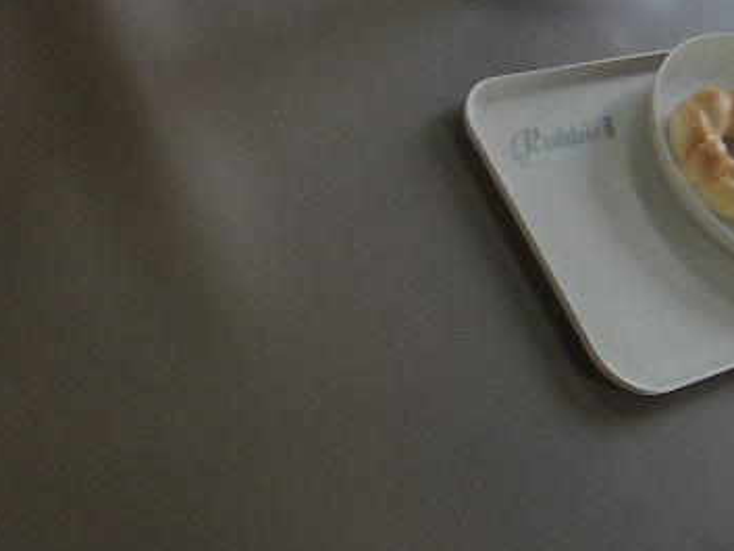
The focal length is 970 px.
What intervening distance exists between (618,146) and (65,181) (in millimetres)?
365

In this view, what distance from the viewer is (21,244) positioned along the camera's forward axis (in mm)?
482

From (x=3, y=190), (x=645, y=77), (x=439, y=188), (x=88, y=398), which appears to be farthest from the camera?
(x=645, y=77)

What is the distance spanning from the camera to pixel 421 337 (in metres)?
0.536

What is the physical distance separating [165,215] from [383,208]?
0.130 m

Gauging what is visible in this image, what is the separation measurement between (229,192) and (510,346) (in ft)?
0.595

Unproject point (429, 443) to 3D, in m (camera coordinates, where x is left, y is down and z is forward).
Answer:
(-0.032, 0.088, 0.507)

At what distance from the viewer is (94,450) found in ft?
1.457

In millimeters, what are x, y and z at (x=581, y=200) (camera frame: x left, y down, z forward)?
(-135, -48, 620)

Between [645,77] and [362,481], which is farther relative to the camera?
[645,77]

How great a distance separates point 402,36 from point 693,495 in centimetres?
34.1

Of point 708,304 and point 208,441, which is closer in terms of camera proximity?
point 208,441

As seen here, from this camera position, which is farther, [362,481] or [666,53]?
[666,53]

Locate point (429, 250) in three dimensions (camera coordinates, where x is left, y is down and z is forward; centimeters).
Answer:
(-3.6, -1.5, 56.8)

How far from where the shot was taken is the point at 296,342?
20.03 inches

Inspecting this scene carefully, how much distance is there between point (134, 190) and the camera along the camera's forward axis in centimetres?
52.1

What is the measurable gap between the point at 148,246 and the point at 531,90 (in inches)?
11.72

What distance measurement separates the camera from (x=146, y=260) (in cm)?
50.2

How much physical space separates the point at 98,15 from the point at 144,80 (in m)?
0.054

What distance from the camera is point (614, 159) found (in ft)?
2.139

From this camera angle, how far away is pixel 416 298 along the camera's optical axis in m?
0.549

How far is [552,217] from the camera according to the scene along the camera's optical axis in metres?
0.603

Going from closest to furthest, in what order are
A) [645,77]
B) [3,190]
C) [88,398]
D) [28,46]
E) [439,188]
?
[88,398] → [3,190] → [28,46] → [439,188] → [645,77]
